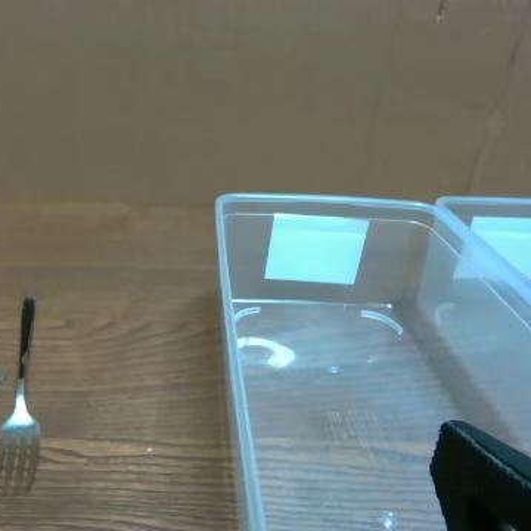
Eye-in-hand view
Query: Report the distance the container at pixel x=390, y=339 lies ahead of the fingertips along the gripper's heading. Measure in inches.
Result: 10.2 in
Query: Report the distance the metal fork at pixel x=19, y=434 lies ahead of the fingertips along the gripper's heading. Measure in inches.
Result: 5.8 in
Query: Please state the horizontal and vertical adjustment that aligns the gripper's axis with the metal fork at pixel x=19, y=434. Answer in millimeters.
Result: left: 113 mm / down: 150 mm
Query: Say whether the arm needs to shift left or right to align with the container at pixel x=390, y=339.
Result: right
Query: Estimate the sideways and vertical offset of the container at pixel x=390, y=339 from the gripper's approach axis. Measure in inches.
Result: right: 6.1 in / down: 6.2 in
